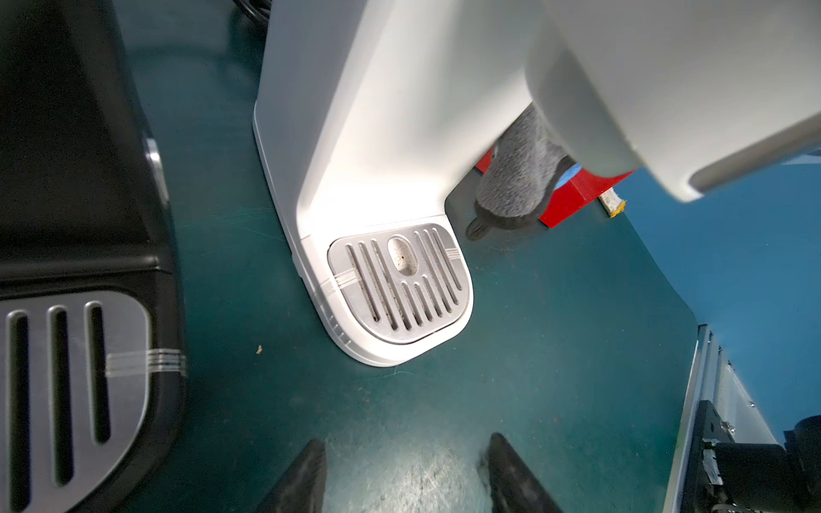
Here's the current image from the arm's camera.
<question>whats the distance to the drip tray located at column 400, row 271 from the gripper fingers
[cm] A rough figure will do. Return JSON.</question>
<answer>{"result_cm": 10}</answer>
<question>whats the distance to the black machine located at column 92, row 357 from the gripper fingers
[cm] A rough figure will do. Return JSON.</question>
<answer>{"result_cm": 11}</answer>
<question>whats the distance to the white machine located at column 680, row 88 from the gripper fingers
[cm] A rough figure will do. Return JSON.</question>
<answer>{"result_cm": 11}</answer>
